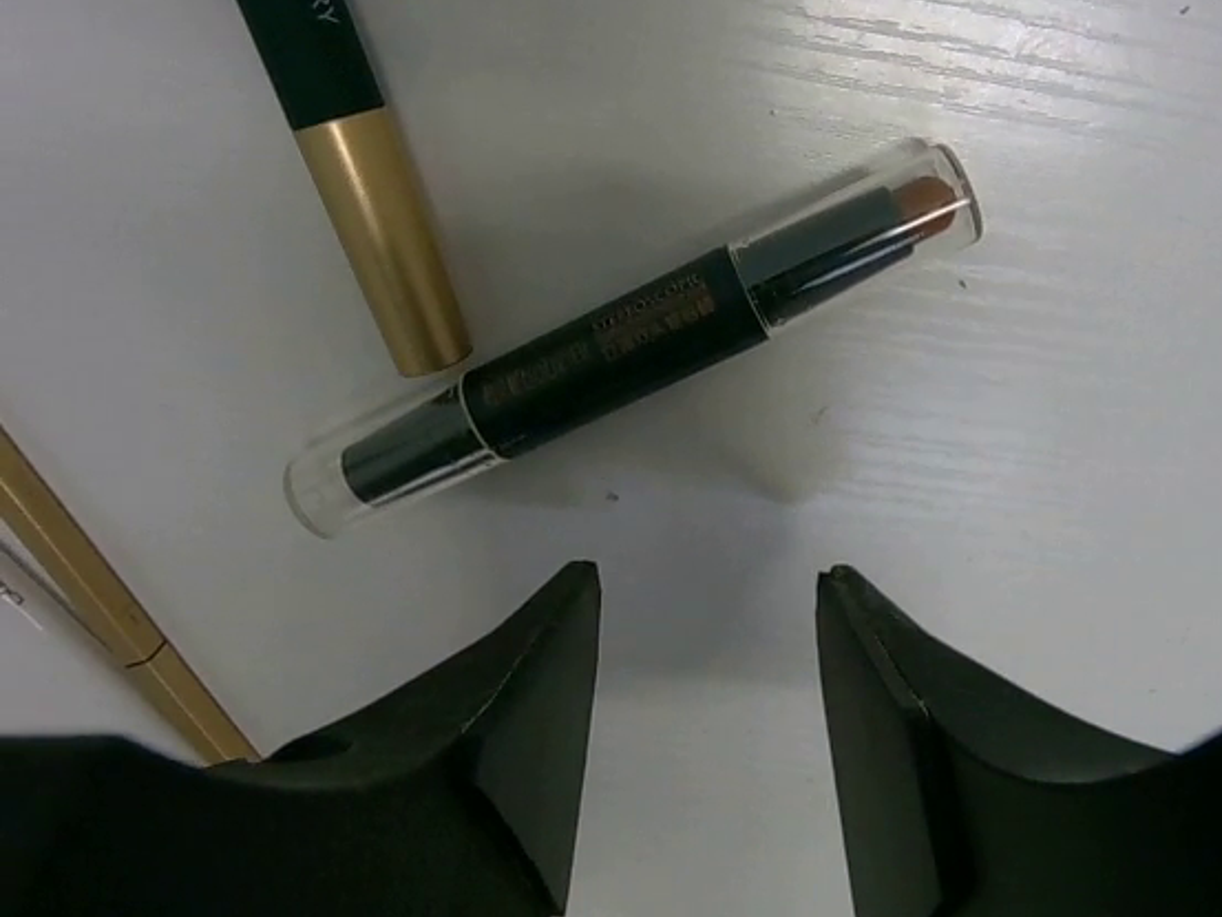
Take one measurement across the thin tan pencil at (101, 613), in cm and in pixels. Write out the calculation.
Real size ~ 1.2 cm
Opposite edges: (84, 627), (130, 591)
Apparent size = sqrt((130 - 84)**2 + (627 - 591)**2) = 58 px
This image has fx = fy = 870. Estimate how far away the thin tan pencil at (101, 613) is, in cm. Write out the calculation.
Depth = focal length * real size / apparent size = 870 * 1.2 / 58 = 18.0 cm
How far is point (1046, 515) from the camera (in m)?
0.168
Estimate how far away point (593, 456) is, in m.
0.159
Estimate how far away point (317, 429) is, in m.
0.154
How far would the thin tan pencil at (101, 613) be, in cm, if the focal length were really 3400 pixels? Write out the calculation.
Depth = focal length * real size / apparent size = 3400 * 1.2 / 58 = 70.3 cm
